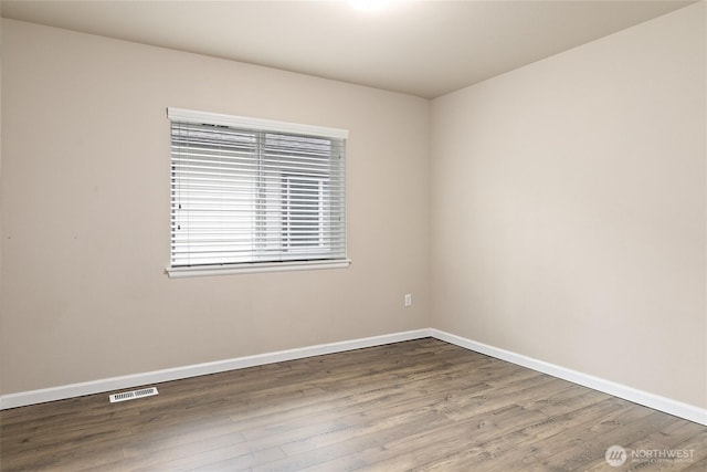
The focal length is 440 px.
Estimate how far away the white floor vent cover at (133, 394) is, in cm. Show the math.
Edges: (108, 399), (158, 390)
Physical span ≈ 35.2 cm
Span in the image = √((158 − 108)² + (399 − 390)²) = 51 px
Distance from the camera = focal length × physical span ÷ span in the image = 440 × 35.2 ÷ 51 = 303.7 cm
